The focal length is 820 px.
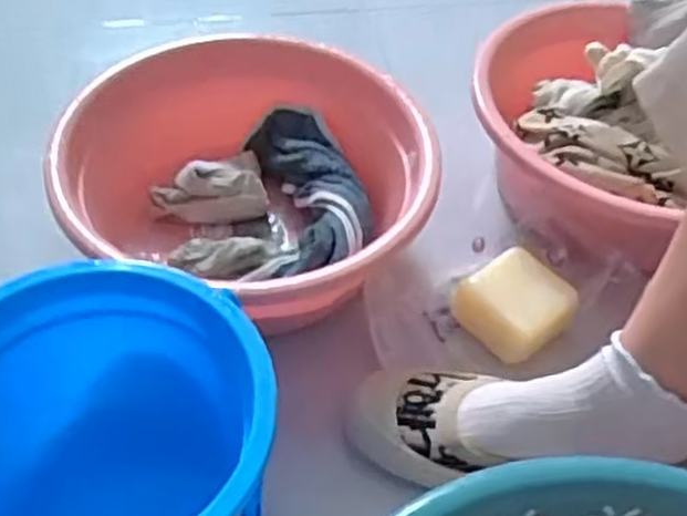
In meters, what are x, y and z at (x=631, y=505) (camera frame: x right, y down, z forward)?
(0.157, 0.135, 0.456)

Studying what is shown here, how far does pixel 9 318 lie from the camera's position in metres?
0.509

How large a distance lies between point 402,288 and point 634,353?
8.61 inches

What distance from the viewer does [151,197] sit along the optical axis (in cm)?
73.3

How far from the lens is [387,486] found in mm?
598

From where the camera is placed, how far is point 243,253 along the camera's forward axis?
66.0 cm

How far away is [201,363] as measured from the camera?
1.852ft

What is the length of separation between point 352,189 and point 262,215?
8.9cm

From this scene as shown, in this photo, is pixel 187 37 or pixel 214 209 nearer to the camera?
pixel 214 209

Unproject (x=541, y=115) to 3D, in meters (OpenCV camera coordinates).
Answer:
(0.179, -0.128, 0.752)

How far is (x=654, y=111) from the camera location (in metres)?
0.459

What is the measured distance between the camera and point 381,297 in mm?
670

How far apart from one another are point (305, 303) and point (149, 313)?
156 millimetres

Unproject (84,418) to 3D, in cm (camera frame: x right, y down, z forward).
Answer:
(-18.1, 11.2, 57.0)

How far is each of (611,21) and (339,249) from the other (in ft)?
1.340

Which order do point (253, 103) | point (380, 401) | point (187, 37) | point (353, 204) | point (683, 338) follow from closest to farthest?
point (683, 338)
point (380, 401)
point (353, 204)
point (253, 103)
point (187, 37)

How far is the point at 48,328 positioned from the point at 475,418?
0.287 meters

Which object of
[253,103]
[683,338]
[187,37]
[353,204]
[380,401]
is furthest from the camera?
[187,37]

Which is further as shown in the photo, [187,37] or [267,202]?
[187,37]

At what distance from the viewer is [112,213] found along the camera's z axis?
73.9 centimetres

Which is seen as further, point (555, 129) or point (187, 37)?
point (187, 37)

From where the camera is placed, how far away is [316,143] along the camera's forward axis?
744 millimetres

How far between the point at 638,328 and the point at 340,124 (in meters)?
0.348
